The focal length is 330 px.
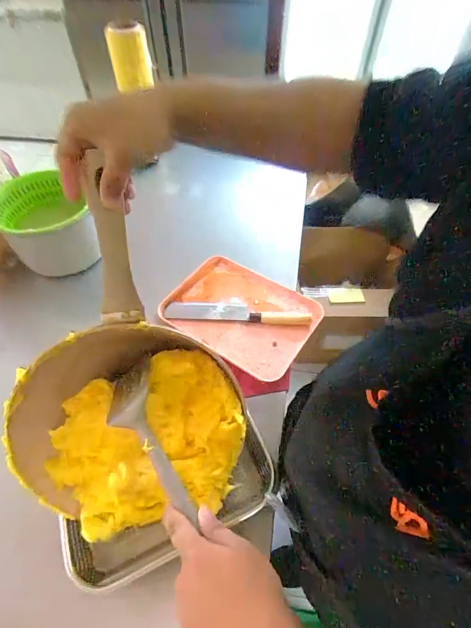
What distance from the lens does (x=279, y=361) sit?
635mm

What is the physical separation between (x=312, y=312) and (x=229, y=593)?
50.7cm

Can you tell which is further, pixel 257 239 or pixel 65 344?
pixel 257 239

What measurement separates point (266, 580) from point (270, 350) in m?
0.41

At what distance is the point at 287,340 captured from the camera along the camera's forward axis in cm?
66.1

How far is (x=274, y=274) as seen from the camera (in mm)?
893

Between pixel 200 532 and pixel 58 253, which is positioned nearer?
pixel 200 532

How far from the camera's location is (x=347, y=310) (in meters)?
1.25

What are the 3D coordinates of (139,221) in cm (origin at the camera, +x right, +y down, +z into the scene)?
(-19.9, -19.0, 68.5)

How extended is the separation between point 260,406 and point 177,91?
0.64 metres

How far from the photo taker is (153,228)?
2.325ft

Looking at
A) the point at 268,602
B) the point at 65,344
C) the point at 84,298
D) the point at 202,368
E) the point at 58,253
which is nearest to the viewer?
the point at 268,602

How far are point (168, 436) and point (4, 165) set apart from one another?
74.8 centimetres

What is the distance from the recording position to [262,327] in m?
0.68

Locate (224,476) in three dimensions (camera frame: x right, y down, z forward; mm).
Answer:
(-16, 222, 454)

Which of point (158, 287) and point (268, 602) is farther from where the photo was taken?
point (158, 287)

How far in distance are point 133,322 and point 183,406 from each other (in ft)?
0.46

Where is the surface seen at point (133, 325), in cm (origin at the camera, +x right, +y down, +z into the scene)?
(-12.3, 1.4, 40.0)

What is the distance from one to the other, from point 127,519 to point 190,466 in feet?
0.40

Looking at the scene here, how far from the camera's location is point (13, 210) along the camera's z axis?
2.483 feet

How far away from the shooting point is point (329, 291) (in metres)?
1.28

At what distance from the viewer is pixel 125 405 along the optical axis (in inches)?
16.09

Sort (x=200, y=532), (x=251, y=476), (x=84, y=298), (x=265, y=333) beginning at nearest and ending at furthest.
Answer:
(x=200, y=532)
(x=251, y=476)
(x=265, y=333)
(x=84, y=298)
